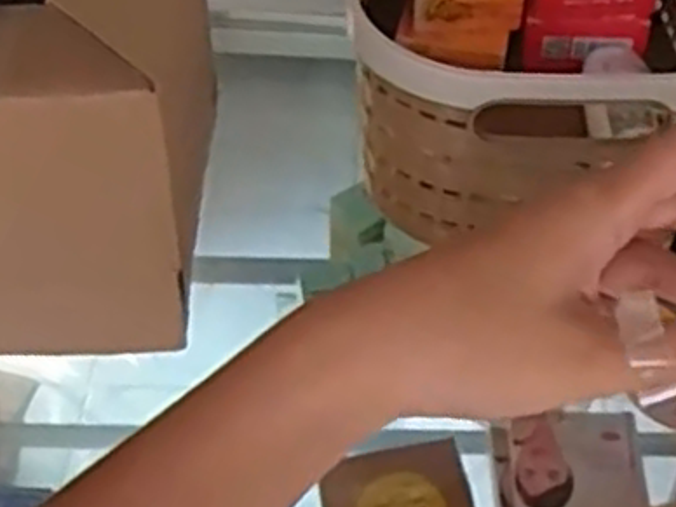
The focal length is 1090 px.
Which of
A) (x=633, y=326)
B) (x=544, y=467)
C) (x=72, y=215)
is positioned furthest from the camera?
(x=544, y=467)

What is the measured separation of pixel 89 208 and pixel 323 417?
119 millimetres

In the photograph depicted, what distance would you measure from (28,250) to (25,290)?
2.0 cm

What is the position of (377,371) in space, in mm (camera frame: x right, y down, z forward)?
(10, 30, 286)

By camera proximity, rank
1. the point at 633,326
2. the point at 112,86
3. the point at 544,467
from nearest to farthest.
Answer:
the point at 633,326
the point at 112,86
the point at 544,467

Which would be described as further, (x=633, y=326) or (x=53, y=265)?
(x=53, y=265)

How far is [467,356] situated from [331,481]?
12.39 inches

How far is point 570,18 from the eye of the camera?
1.608 feet

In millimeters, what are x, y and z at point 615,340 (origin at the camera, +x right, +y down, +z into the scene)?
(74, 23, 288)

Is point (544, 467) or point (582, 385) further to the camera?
point (544, 467)

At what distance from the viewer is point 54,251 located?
372 millimetres

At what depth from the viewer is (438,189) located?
411 mm

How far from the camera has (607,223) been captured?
29.7 centimetres

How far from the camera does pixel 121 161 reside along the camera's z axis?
34.2cm

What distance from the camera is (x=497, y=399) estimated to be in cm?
29.2

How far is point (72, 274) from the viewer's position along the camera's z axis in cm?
37.8

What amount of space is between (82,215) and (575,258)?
0.162 metres

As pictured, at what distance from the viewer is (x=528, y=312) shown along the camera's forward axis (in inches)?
11.36

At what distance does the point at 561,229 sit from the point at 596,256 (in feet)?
0.041

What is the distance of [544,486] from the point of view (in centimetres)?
57.6

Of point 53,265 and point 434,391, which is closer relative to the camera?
point 434,391

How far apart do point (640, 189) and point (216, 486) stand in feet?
0.461

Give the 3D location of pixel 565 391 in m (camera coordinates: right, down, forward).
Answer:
(0.061, 0.037, 0.292)
